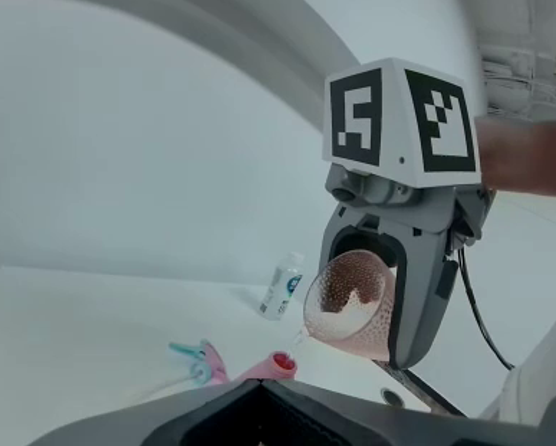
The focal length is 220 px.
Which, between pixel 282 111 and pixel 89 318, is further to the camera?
pixel 282 111

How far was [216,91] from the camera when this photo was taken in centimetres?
50.5

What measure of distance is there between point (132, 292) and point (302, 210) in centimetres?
60.2

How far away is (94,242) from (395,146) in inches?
22.58

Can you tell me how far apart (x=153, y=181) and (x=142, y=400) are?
1.467 feet

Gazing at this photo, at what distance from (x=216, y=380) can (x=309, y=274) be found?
2.382ft

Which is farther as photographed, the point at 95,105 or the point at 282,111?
the point at 282,111

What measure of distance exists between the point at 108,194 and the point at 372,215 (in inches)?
20.18

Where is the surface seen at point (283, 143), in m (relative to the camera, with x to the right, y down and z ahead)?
(0.019, -0.243, 0.667)

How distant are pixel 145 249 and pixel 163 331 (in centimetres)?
25.4

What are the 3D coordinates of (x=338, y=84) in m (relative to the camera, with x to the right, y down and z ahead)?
(0.039, -0.091, 0.135)

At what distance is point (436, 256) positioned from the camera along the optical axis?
0.112 metres

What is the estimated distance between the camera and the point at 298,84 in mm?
638

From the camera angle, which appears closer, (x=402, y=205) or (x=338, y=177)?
(x=402, y=205)

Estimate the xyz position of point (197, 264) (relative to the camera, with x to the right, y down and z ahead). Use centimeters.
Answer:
(-23.3, 11.3, 59.3)

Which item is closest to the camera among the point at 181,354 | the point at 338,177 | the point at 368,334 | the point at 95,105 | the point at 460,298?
the point at 368,334

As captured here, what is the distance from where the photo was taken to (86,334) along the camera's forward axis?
226mm

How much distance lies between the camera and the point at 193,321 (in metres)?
0.378

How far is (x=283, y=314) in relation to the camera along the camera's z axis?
0.533 metres

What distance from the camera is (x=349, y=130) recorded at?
0.135 meters

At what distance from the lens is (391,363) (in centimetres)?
11.8

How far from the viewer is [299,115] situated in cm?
67.4

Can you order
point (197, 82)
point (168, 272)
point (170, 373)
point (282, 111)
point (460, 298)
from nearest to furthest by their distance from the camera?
point (170, 373) → point (197, 82) → point (168, 272) → point (282, 111) → point (460, 298)
